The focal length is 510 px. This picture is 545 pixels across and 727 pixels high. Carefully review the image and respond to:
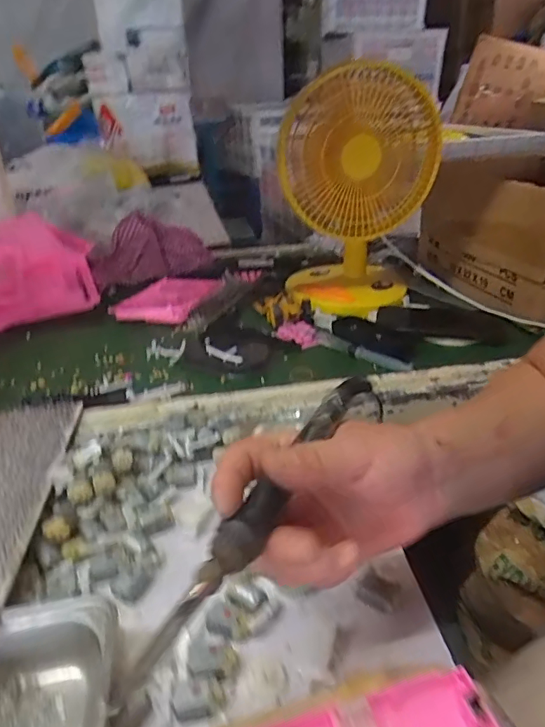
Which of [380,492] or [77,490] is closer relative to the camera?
[380,492]

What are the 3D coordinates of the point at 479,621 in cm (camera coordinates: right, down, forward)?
(36.0, 44.9, 88.3)

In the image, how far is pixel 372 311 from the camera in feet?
2.44

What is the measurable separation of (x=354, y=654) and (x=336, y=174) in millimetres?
564

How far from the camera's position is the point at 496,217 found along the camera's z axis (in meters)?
0.67

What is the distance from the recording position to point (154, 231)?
3.078 feet

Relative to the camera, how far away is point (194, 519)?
1.323 feet

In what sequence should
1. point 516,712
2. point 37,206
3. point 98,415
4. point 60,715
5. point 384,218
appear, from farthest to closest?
point 37,206 > point 384,218 > point 98,415 > point 516,712 > point 60,715

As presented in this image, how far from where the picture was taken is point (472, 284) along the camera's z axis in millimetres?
768

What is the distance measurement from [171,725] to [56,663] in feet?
0.27

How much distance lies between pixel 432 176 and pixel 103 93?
4.661 ft

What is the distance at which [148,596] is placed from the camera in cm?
36.2

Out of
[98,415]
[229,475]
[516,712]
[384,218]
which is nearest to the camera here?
[229,475]

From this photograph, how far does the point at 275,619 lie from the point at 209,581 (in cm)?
15.1

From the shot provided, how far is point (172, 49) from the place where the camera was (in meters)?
1.90

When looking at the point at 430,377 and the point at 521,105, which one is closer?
the point at 430,377

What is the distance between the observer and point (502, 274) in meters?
0.71

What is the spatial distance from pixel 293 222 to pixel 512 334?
1.09 meters

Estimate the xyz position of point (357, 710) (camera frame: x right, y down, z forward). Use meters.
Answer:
(0.041, 0.168, 0.247)

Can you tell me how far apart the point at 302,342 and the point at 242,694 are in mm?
442

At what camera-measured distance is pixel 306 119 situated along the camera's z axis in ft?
2.10

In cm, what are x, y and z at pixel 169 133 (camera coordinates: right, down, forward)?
(-37.2, -82.8, 183.2)
